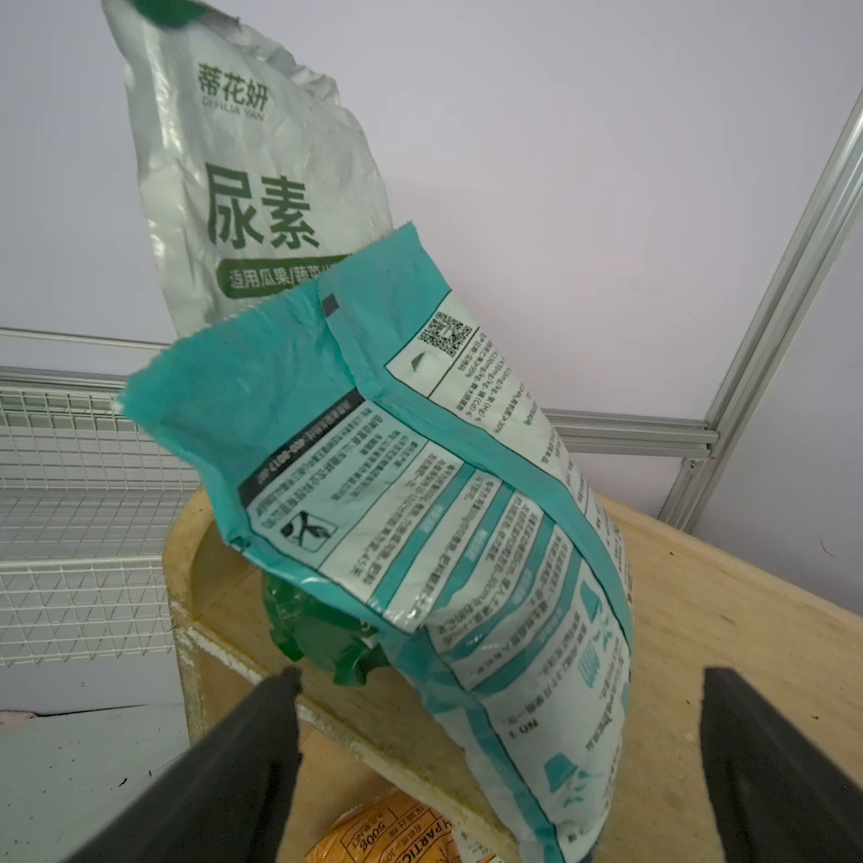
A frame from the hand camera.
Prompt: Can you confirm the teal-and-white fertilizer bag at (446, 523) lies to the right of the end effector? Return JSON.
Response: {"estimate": false}

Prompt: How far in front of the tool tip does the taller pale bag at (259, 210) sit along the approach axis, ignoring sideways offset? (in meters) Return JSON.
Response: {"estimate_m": 0.11}

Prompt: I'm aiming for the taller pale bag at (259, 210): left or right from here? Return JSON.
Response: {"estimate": "left"}

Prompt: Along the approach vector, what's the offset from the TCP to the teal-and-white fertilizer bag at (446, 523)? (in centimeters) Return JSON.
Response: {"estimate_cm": 5}

